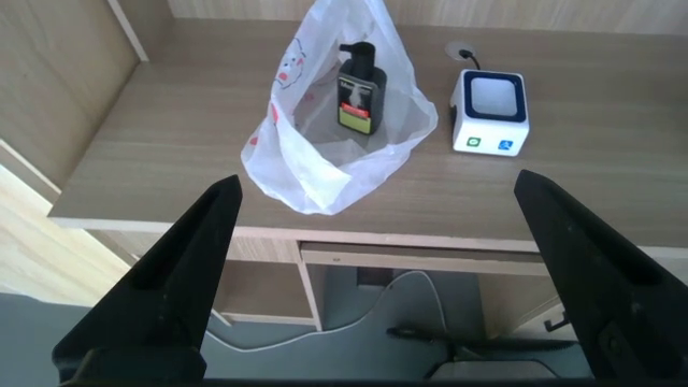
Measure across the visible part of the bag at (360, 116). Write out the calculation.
Actual span ~ 18.7 cm
Edge pixels: (278, 72), (414, 146)
Span in pixels = sqrt((414 - 278)**2 + (146 - 72)**2) = 155 px
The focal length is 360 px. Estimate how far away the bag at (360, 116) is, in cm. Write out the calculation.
Distance from the camera = focal length * actual span / span in pixels = 360 * 18.7 / 155 = 43.4 cm
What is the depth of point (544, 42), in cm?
68.1
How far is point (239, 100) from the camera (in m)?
0.59
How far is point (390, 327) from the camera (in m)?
1.07
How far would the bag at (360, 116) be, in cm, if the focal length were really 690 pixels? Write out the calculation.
Distance from the camera = focal length * actual span / span in pixels = 690 * 18.7 / 155 = 83.2 cm
